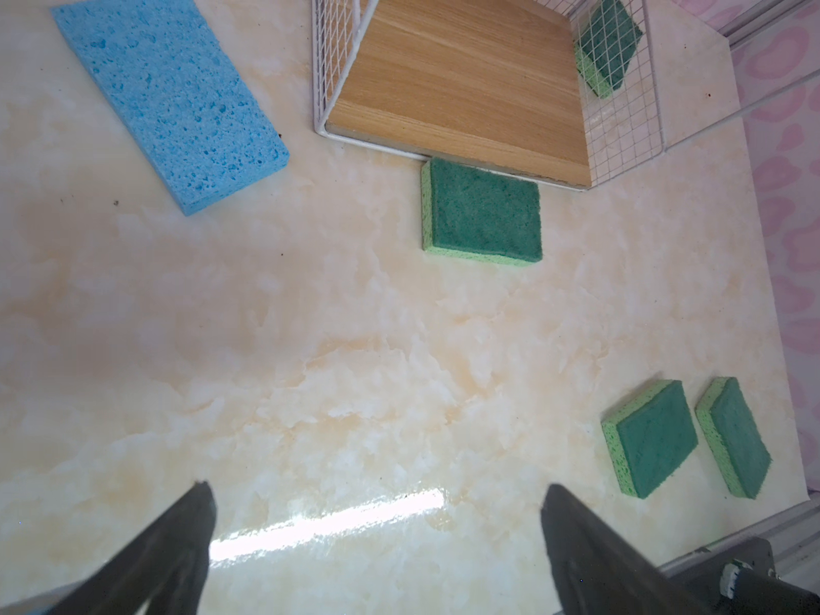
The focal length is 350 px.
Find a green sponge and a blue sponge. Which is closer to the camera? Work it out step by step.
Green sponge: at (482, 221), depth ≈ 28.7 cm
Blue sponge: at (146, 47), depth ≈ 20.5 cm
Comparison: 20.5 < 28.7
Closer: blue sponge
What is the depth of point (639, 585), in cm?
6.3
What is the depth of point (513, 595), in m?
0.275
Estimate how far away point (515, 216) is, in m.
0.304
